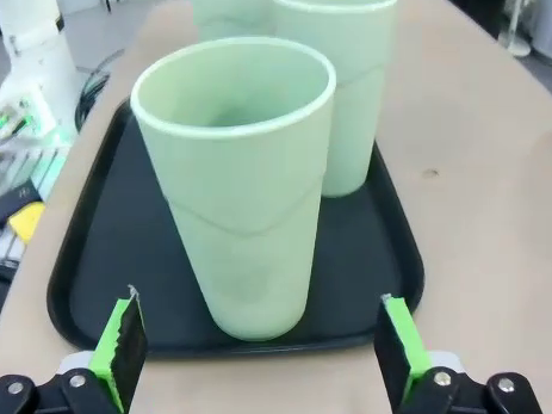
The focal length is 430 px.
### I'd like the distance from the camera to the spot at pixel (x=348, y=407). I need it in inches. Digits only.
9.1

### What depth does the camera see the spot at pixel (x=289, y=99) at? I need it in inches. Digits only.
8.3

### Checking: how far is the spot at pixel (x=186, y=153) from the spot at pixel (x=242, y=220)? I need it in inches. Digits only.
1.6

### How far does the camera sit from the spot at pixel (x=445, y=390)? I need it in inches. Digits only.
3.4

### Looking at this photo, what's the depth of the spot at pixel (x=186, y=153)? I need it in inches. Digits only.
6.0

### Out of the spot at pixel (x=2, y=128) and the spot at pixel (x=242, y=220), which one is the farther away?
spot at pixel (x=2, y=128)

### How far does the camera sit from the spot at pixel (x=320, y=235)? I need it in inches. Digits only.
12.7

